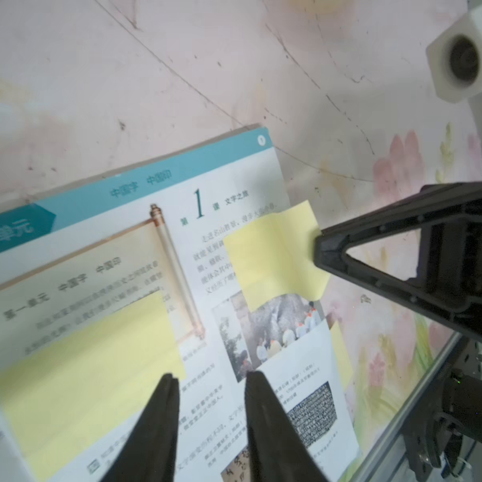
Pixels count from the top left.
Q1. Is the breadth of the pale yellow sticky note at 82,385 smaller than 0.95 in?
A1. No

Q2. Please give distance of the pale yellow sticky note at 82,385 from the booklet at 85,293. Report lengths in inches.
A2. Around 1.6 in, point to point.

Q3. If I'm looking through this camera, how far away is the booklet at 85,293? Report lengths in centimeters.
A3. Maybe 12.4 cm.

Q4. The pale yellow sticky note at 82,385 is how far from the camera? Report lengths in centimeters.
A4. It's about 12.5 cm away.

